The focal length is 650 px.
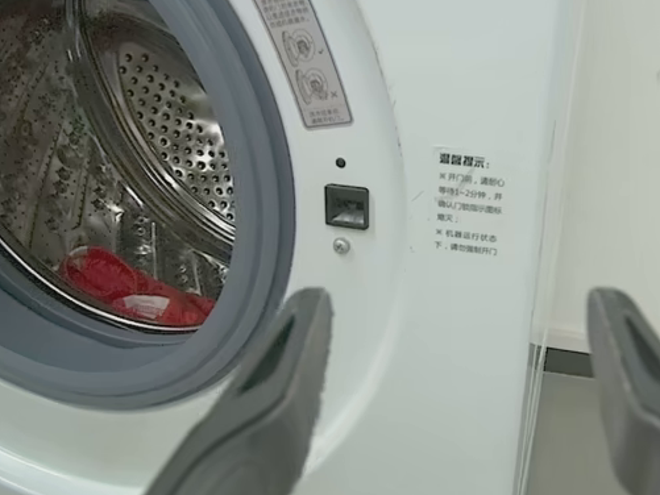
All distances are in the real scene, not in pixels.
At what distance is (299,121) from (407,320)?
110mm

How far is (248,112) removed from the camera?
1.074ft

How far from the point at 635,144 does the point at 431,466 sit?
0.61m

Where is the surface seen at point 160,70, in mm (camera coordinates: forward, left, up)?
(795, 191, 203)

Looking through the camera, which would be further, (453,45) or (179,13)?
(179,13)

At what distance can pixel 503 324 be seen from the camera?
301 mm

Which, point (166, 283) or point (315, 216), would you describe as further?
point (166, 283)

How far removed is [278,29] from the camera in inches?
12.07

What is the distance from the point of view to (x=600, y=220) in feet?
2.79

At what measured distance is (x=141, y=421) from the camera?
45.8cm

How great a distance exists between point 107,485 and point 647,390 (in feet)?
1.59

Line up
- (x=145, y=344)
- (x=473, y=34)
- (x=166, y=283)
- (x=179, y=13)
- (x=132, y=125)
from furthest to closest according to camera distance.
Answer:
(x=132, y=125)
(x=166, y=283)
(x=145, y=344)
(x=179, y=13)
(x=473, y=34)

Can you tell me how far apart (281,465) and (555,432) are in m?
0.86

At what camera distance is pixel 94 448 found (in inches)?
19.16

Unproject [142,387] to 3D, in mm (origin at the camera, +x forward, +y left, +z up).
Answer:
(437, 117, -90)

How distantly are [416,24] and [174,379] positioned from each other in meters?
0.27

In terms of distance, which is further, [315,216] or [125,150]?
[125,150]

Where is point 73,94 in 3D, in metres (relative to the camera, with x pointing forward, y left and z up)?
(0.808, 0.289, 0.175)

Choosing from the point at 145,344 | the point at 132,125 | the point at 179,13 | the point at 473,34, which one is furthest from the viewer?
the point at 132,125

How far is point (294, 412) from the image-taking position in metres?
0.09

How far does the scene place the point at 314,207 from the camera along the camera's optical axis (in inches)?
13.31

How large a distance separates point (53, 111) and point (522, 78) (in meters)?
0.65

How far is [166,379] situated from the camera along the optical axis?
425 mm
